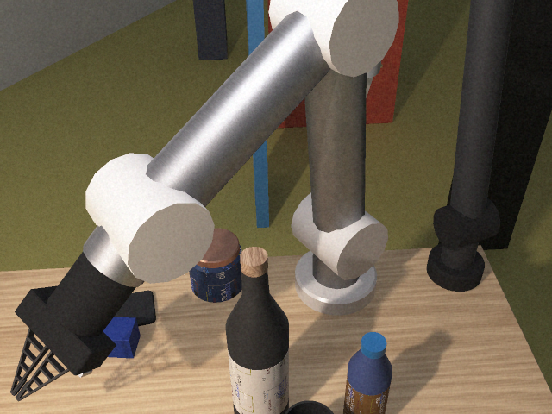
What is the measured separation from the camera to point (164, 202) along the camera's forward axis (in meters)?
0.616

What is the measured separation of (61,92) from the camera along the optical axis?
3083mm

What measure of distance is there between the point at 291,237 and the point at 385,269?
3.850ft

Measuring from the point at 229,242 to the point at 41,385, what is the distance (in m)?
0.364

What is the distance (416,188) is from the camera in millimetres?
2433

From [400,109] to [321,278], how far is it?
6.898 feet

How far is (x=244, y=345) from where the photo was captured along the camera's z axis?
2.273 feet

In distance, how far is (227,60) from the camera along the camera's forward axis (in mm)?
3341

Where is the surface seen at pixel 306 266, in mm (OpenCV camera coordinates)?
(51, 99, 1009)

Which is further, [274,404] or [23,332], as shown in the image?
[23,332]

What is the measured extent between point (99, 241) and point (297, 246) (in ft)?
5.103

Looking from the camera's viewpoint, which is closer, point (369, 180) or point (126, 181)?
point (126, 181)

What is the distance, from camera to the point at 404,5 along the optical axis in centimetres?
246.0

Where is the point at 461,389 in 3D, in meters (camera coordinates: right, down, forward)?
(0.266, 0.261, 0.863)

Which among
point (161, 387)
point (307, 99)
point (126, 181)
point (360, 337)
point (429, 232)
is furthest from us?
point (429, 232)

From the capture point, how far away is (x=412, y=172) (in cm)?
251.5

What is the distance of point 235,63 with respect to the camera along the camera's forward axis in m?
3.315
